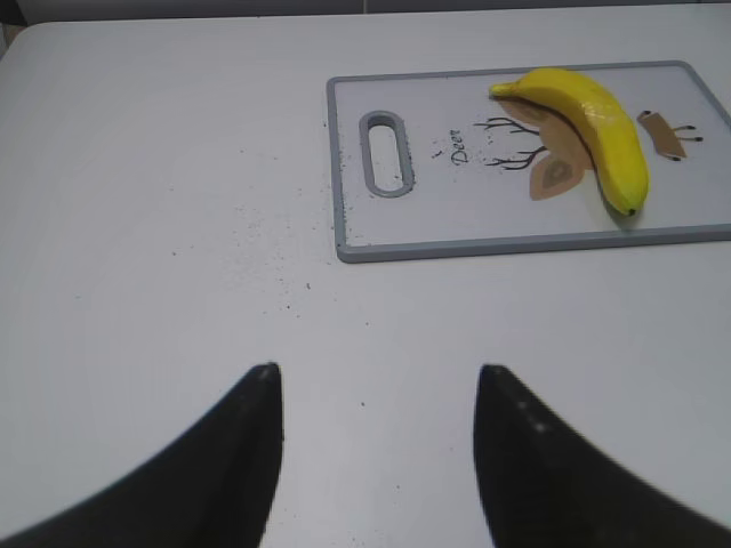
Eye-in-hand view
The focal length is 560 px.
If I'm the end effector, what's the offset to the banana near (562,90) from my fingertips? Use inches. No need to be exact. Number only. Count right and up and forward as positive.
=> (6, 1, 16)
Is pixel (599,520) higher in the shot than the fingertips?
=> no
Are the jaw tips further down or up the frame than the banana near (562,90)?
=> down
